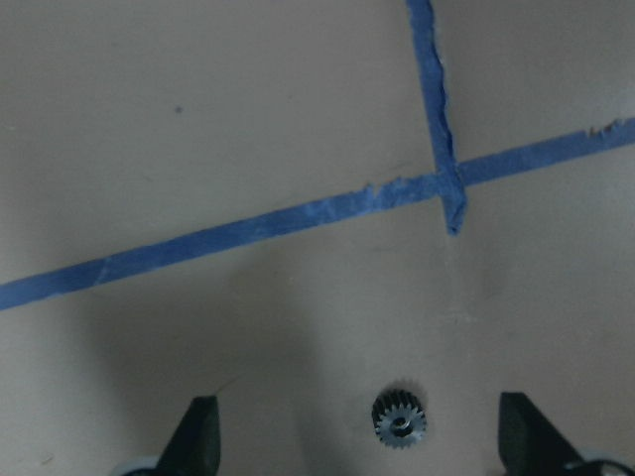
From the image, the width of the small dark toothed bearing gear is estimated at 22 millimeters.
The camera sees the small dark toothed bearing gear at a depth of 195 millimeters.
